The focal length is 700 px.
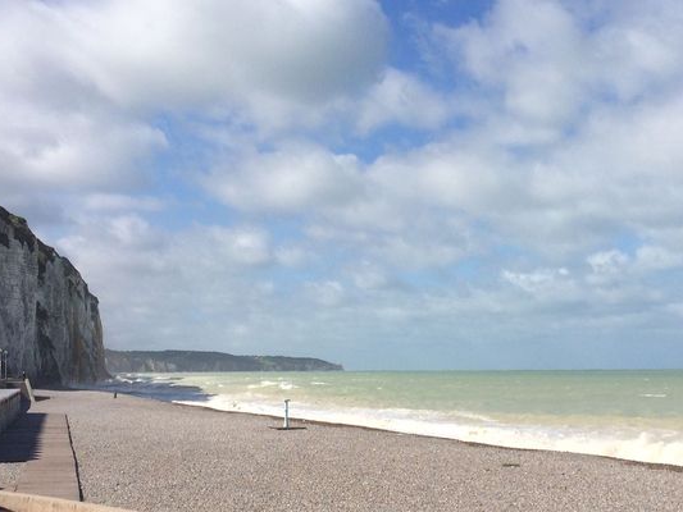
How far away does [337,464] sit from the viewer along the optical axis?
16.0 m

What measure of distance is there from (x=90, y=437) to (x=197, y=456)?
456 centimetres

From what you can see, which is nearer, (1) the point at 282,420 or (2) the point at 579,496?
(2) the point at 579,496

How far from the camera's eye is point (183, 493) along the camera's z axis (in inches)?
464

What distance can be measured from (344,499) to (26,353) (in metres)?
56.7

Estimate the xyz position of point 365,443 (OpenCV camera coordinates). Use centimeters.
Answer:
(71, 553, 2075)

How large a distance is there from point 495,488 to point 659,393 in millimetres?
59577

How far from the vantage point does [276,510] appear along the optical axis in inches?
422

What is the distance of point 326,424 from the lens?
2876cm

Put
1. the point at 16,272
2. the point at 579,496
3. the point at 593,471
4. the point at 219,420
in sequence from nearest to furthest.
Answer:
the point at 579,496
the point at 593,471
the point at 219,420
the point at 16,272

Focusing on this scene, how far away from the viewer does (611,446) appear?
78.4ft

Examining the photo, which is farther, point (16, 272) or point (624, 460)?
point (16, 272)

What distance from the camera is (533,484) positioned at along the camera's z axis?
1398 cm

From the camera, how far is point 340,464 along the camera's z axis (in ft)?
52.6

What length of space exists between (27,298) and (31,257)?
4.72 m

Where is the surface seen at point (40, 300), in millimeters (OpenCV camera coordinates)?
(-30100, 4419, 69915)

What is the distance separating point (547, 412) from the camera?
41.8m

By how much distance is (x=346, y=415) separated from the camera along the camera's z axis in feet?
120

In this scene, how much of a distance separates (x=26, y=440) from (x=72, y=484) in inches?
254

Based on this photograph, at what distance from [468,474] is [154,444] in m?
8.53

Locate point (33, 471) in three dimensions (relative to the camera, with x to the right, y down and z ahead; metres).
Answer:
(-5.63, 3.96, 12.81)

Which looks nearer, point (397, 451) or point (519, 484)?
point (519, 484)

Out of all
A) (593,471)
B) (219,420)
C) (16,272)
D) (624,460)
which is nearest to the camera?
(593,471)
